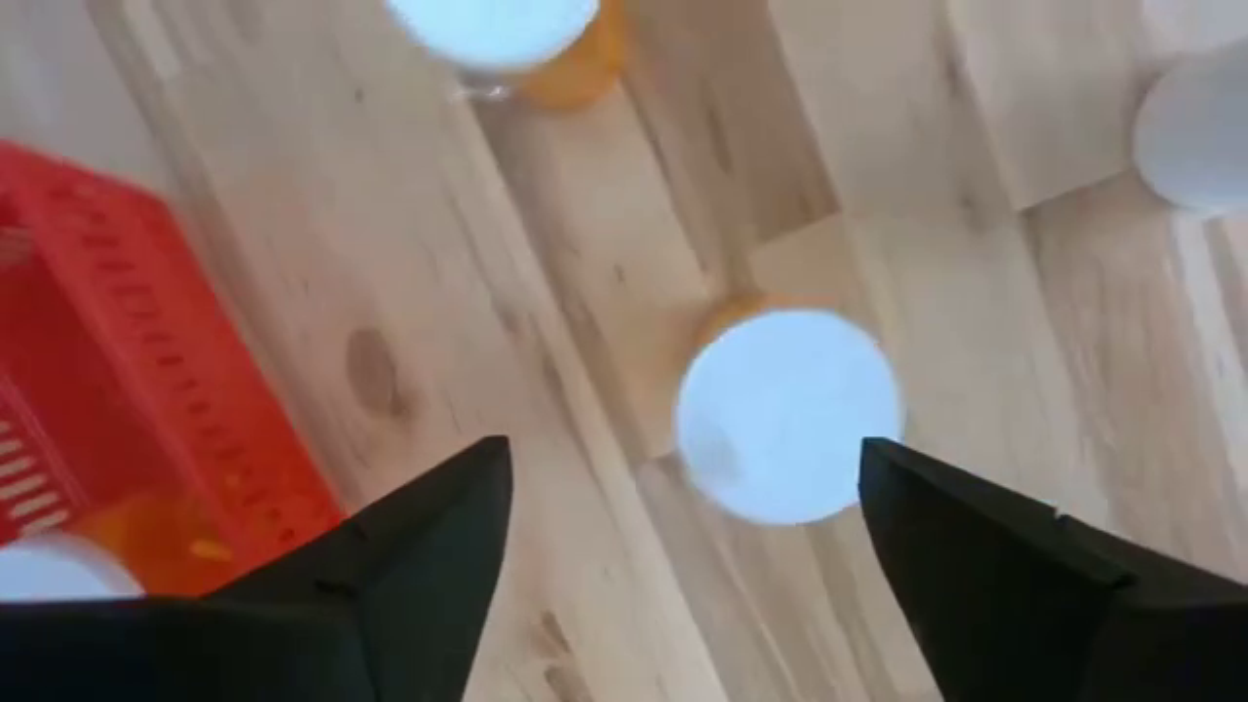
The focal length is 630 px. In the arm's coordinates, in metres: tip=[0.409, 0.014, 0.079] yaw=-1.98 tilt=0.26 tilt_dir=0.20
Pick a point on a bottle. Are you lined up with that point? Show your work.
Bottle: pixel (539, 49)
Going straight down, the gripper lands at: (698, 434)
Error right in the picture ~ -0.031 m
Error up in the picture ~ 0.074 m
Picture right, in the arm's axes = (cos(yaw), sin(yaw)) = (cos(-1.98), sin(-1.98)) = (-0.398, -0.917)
Picture up, in the arm's axes = (-sin(yaw), cos(yaw)) = (0.917, -0.398)
Move = error right * picture right + error up * picture up = -0.031 * (-0.398, -0.917) + 0.074 * (0.917, -0.398) = (0.080, -0.001) m
Target = tip + move = (0.409, 0.014) + (0.080, -0.001) = (0.489, 0.013) m
Distance to move = sqrt(0.080**2 + (-0.001)**2) = 0.080 m
Lined up (within 0.02 m)? 0.080 >= 0.02, so no
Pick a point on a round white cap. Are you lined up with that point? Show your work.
Round white cap: pixel (790, 392)
Going straight down, the gripper lands at: (698, 434)
Error right in the picture ~ 0.018 m
Error up in the picture ~ 0.009 m
Picture right, in the arm's axes = (cos(yaw), sin(yaw)) = (cos(-1.98), sin(-1.98)) = (-0.398, -0.917)
Picture up, in the arm's axes = (-sin(yaw), cos(yaw)) = (0.917, -0.398)
Move = error right * picture right + error up * picture up = 0.018 * (-0.398, -0.917) + 0.009 * (0.917, -0.398) = (0.001, -0.020) m
Target = tip + move = (0.409, 0.014) + (0.001, -0.020) = (0.410, -0.006) m
Distance to move = sqrt(0.001**2 + (-0.020)**2) = 0.02002 m
Lined up (within 0.02 m)? 0.02002 >= 0.02, so no
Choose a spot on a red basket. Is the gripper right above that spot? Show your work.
Red basket: pixel (92, 373)
Going straight down, the gripper lands at: (698, 434)
Error right in the picture ~ -0.206 m
Error up in the picture ~ -0.003 m
Picture right, in the arm's axes = (cos(yaw), sin(yaw)) = (cos(-1.98), sin(-1.98)) = (-0.398, -0.917)
Picture up, in the arm's axes = (-sin(yaw), cos(yaw)) = (0.917, -0.398)
Move = error right * picture right + error up * picture up = -0.206 * (-0.398, -0.917) + (-0.003) * (0.917, -0.398) = (0.079, 0.190) m
Target = tip + move = (0.409, 0.014) + (0.079, 0.190) = (0.488, 0.204) m
Distance to move = sqrt(0.079**2 + 0.190**2) = 0.206 m
Lined up (within 0.02 m)? 0.206 >= 0.02, so no
